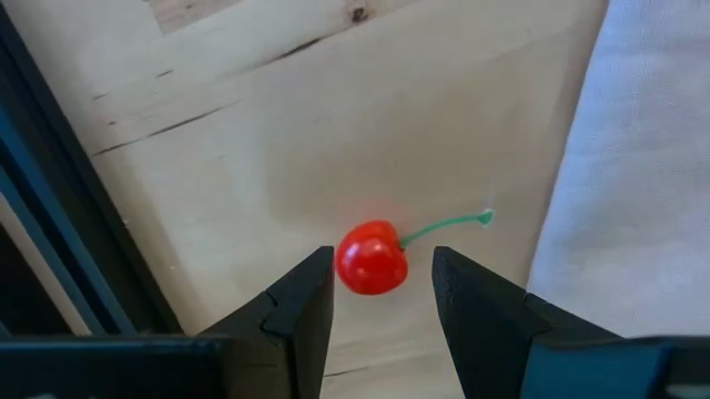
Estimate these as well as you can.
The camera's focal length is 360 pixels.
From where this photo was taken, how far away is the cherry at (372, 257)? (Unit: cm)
12.2 cm

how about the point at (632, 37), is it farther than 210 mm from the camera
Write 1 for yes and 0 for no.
0

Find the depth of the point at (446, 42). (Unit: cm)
11.5 cm

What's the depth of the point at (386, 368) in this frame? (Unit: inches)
6.1 in

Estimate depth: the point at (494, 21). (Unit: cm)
11.2 cm

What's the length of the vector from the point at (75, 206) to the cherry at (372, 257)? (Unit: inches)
4.3 in

